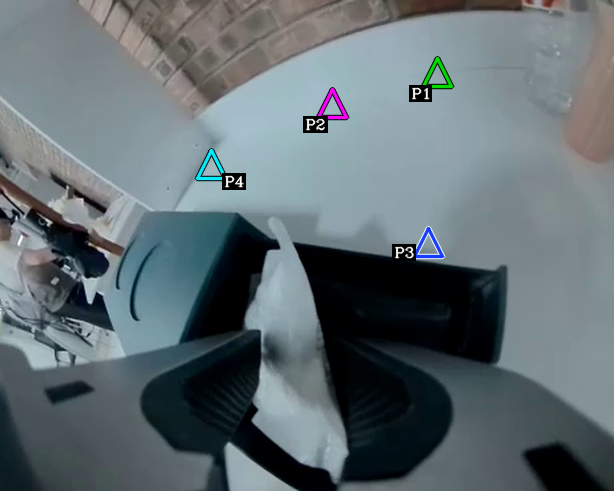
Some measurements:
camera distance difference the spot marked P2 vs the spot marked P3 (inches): 4
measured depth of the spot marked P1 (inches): 7
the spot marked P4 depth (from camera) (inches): 15
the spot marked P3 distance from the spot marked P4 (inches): 16
